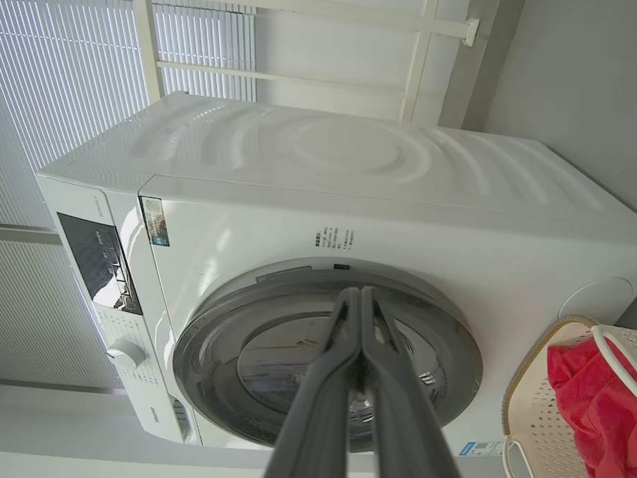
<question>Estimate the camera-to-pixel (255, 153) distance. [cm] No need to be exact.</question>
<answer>56cm or so.</answer>
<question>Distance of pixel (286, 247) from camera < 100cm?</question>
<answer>Yes</answer>
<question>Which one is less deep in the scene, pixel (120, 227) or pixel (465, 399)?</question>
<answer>Pixel (120, 227) is nearer the lens.</answer>
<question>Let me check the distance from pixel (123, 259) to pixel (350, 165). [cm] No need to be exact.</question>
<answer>~34cm</answer>
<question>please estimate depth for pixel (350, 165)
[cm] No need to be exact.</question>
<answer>The camera is 55cm from pixel (350, 165).</answer>
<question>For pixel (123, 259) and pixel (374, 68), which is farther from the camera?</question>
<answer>That would be pixel (374, 68).</answer>
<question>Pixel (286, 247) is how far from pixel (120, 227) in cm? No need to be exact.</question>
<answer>I'd say 20cm.</answer>
